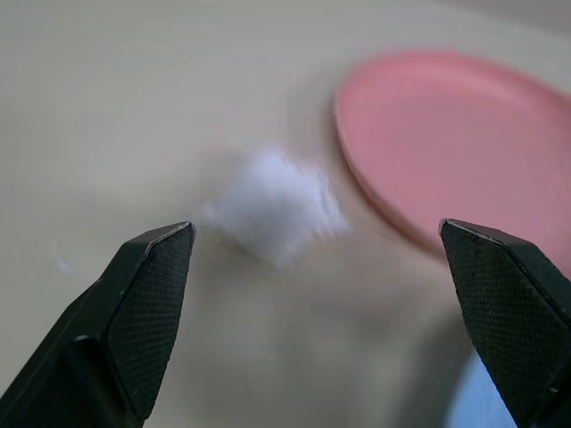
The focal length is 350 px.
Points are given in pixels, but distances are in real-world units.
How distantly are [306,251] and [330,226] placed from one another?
0.02m

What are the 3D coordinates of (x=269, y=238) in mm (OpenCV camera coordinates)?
(-5, 12, 169)

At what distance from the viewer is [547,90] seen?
26.5 centimetres

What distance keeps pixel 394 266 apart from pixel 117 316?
139 millimetres

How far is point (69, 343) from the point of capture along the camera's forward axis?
5.6 cm

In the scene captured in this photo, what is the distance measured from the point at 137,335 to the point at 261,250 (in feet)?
0.33

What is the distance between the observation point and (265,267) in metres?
0.16

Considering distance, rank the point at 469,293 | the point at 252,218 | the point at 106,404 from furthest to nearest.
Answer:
the point at 252,218 > the point at 469,293 > the point at 106,404

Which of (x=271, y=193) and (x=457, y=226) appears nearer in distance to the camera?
(x=457, y=226)

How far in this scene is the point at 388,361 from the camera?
0.14 metres

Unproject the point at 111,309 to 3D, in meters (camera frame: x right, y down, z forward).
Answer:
(-0.029, 0.017, 0.061)

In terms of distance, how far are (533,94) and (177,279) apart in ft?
1.00

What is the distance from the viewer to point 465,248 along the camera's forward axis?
0.09 m

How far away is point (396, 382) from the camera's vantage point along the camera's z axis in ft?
0.45

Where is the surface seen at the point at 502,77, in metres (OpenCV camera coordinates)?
(0.175, -0.107, 0.272)

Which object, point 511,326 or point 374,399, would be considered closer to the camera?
point 511,326

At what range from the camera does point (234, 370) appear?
12.5 cm

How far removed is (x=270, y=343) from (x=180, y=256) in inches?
2.65

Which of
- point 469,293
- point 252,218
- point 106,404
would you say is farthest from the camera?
point 252,218

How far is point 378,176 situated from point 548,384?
0.444ft

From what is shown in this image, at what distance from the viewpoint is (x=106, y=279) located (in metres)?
0.07

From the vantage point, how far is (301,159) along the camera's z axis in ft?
0.68

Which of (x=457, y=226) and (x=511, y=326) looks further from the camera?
(x=457, y=226)
